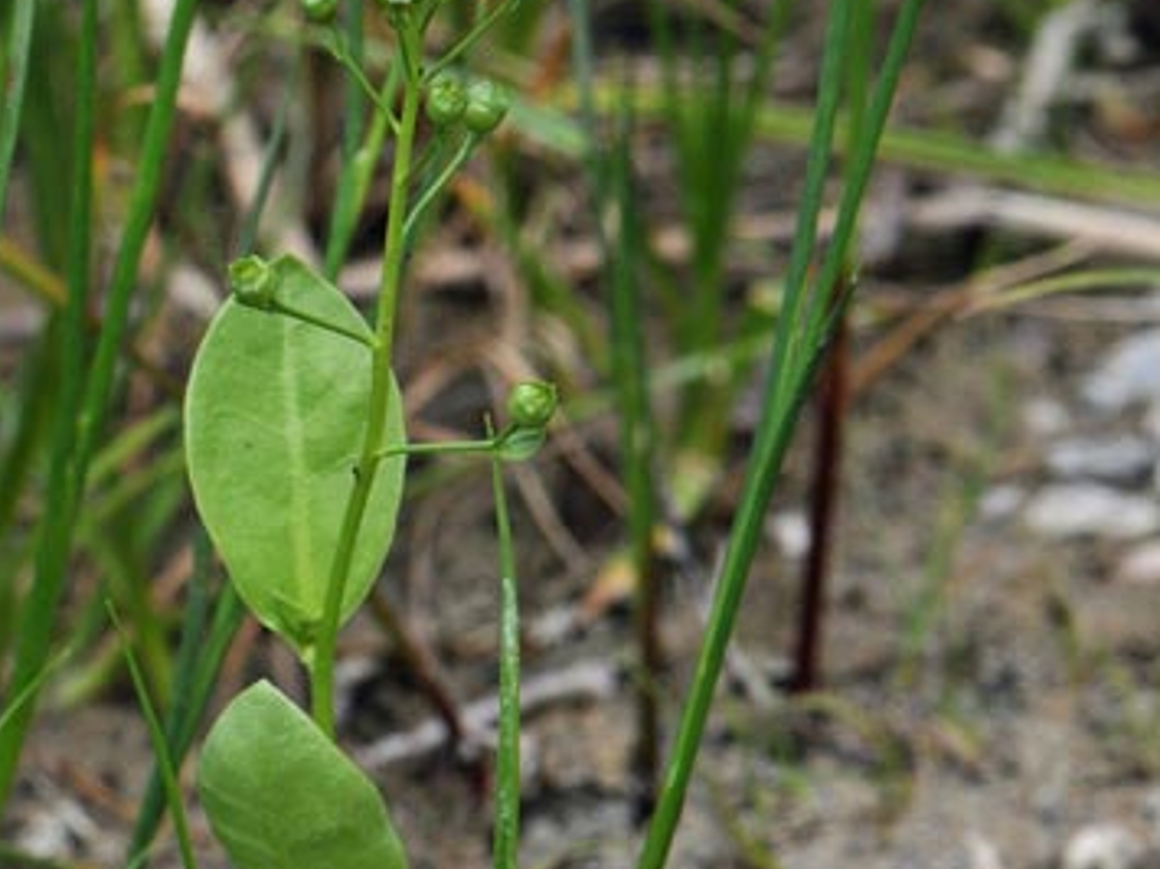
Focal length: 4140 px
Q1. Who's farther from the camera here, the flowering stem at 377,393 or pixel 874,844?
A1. pixel 874,844

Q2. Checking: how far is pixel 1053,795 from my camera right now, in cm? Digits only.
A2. 34.8

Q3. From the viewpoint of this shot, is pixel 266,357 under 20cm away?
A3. No.

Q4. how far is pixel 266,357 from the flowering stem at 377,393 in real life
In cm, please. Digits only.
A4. 1.5

